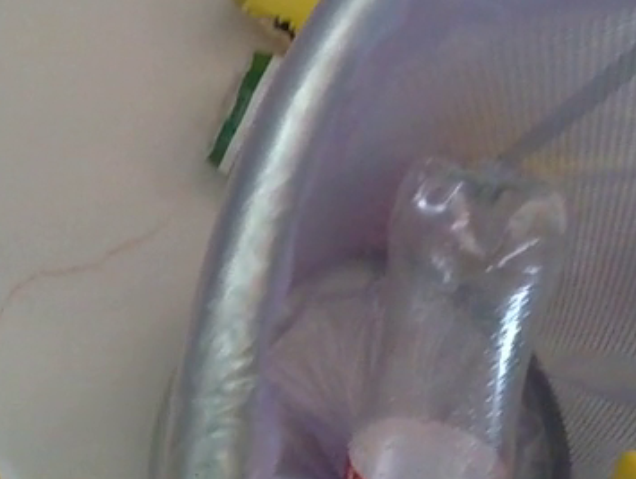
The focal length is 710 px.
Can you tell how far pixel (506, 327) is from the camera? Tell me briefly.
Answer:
Maybe 23.6 cm.
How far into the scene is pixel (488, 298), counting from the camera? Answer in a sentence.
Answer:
It's 23.4 cm away.
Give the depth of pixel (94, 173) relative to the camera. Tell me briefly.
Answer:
Estimated at 34.9 cm.
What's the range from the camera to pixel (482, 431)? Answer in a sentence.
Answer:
It's roughly 24.4 cm from the lens.
